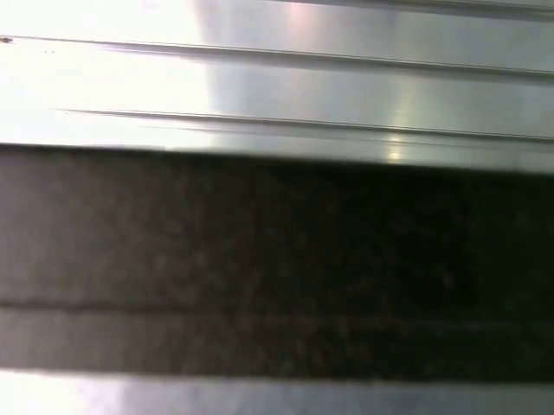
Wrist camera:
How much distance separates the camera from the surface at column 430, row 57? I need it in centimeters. About 19.7 cm.
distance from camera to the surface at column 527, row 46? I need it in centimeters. Close to 19.9 cm.
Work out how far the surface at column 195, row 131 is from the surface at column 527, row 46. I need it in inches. Roughly 7.9 in in a straight line.
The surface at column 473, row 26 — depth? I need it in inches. The surface at column 473, row 26 sits about 7.8 in away.
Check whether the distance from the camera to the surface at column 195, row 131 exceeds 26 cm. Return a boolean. false
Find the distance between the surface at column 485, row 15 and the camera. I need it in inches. The surface at column 485, row 15 sits about 7.8 in away.
